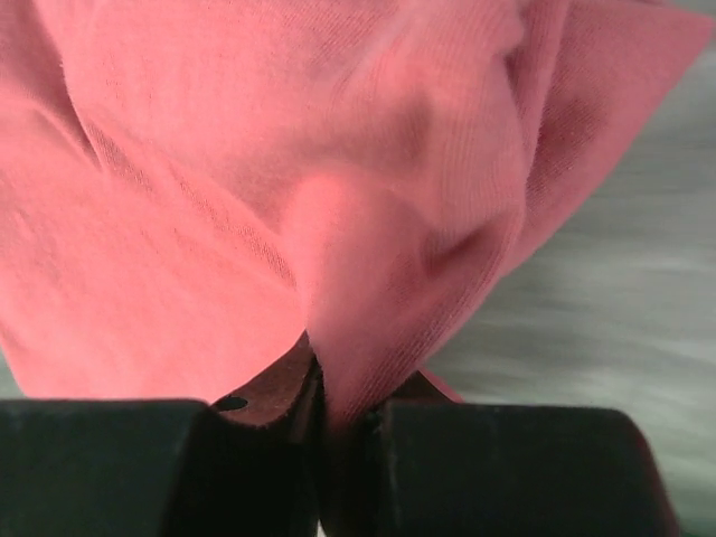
How far apart are the spot at <209, 122> and the spot at <328, 54> in real space, point to point?
Answer: 4.9 cm
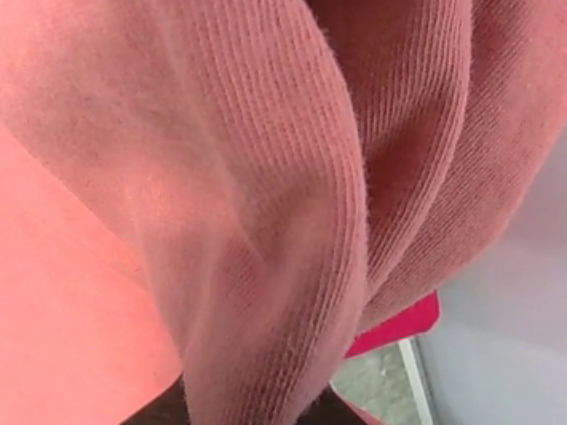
How far apart are the spot at <524, 267> and the spot at <277, 59> in real space, point to point?
Answer: 26.9 cm
